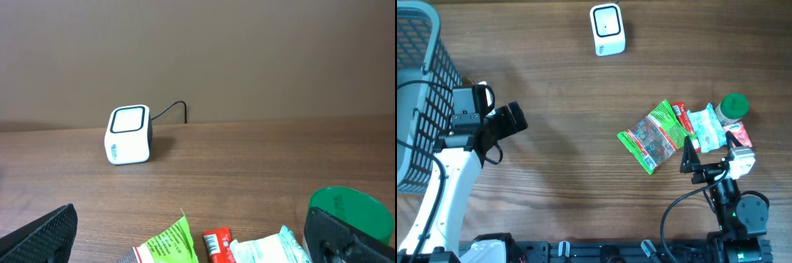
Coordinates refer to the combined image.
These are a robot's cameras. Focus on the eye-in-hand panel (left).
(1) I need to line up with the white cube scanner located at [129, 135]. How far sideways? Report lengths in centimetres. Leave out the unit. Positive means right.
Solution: -12.8
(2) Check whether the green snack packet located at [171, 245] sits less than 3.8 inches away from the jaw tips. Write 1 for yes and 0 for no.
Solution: 0
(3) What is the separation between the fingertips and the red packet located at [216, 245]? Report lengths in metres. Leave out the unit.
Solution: 0.222
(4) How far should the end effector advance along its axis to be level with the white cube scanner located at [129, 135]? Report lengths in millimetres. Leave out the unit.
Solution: 361
